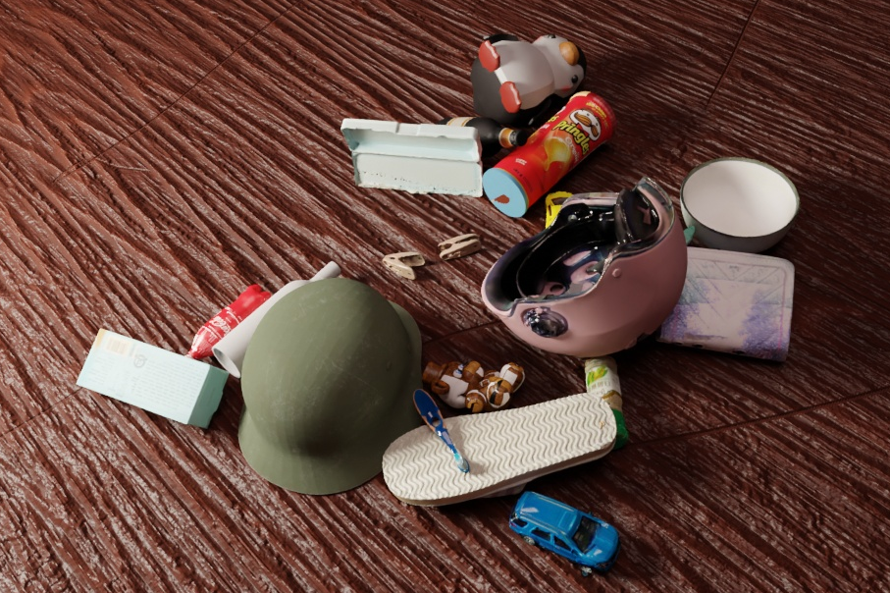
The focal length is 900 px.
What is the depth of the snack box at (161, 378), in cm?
110.8
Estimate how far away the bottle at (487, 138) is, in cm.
132.0
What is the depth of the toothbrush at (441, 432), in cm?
100.6
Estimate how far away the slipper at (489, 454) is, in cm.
100.8
